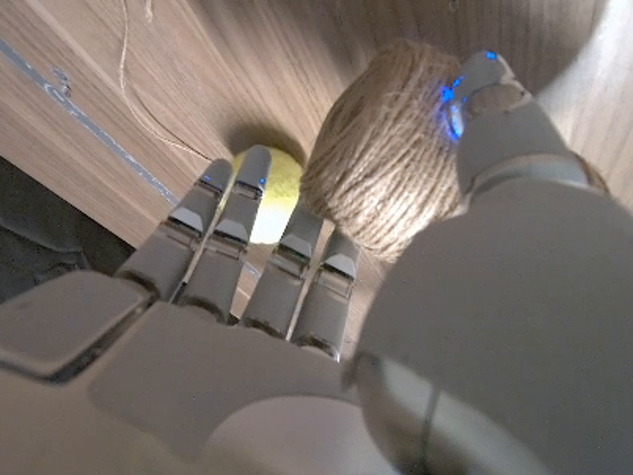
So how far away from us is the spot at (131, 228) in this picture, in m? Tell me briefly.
The depth of the spot at (131, 228) is 0.535 meters.

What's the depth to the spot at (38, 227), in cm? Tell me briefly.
In this image, the depth of the spot at (38, 227) is roughly 48.1 centimeters.

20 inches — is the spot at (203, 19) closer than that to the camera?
yes

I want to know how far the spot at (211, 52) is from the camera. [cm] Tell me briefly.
Along the camera's viewing axis, the spot at (211, 52) is 20.8 centimeters out.

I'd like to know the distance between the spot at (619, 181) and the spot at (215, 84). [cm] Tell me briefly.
The Euclidean distance from the spot at (619, 181) to the spot at (215, 84) measures 24.0 centimeters.

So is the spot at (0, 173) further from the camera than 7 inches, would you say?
yes

